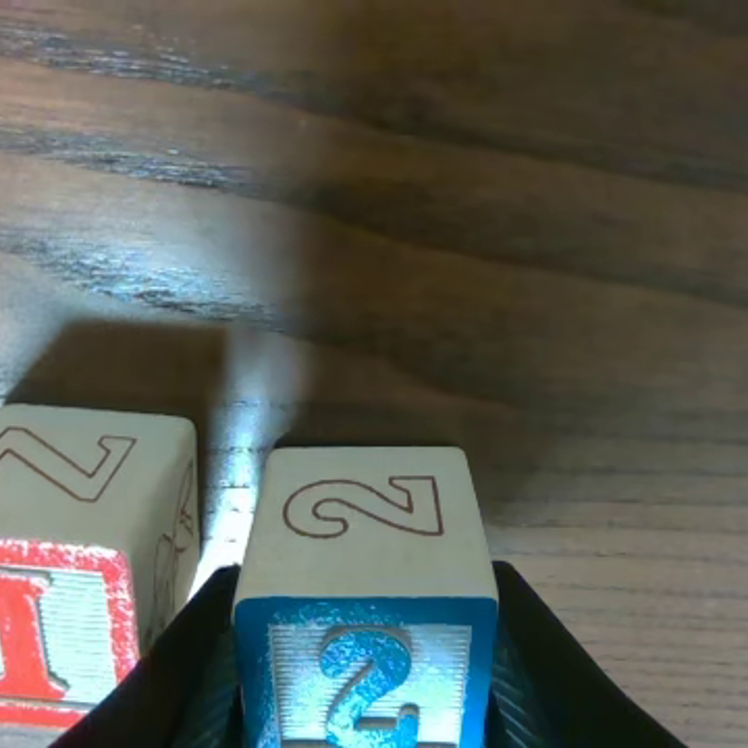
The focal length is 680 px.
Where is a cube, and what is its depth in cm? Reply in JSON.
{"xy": [366, 593], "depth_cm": 7.4}
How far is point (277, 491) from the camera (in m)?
0.090
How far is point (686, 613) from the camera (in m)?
0.114
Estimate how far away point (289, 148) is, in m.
0.084
